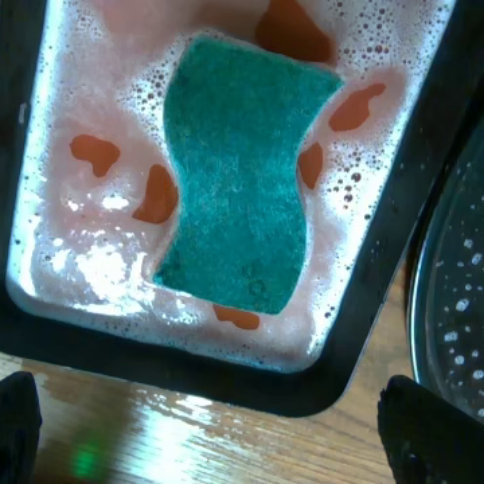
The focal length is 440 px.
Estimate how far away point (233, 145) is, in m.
0.185
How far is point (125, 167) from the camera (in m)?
0.215
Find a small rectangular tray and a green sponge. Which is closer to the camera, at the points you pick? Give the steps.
Small rectangular tray: at (283, 394), depth ≈ 23.5 cm
Green sponge: at (248, 98), depth ≈ 18.1 cm
Compare the depths: 18.1 < 23.5
Closer: green sponge
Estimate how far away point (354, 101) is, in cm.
20.7
